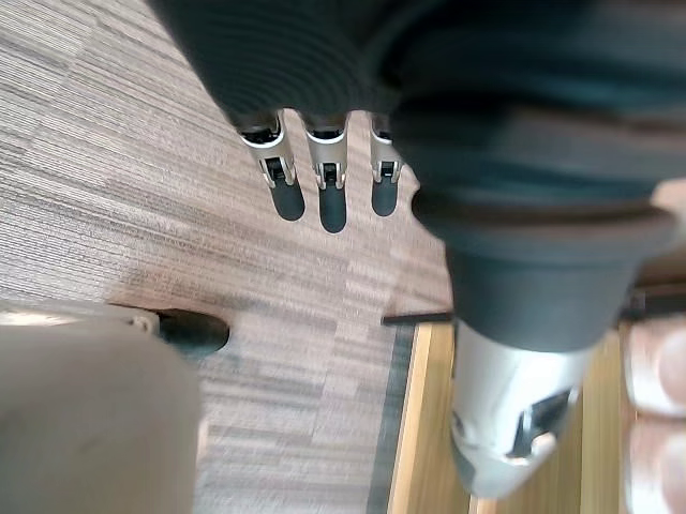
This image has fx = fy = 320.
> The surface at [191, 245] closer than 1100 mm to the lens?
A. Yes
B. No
A
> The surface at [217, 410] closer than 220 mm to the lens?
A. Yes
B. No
B
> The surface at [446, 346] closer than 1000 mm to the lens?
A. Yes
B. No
A
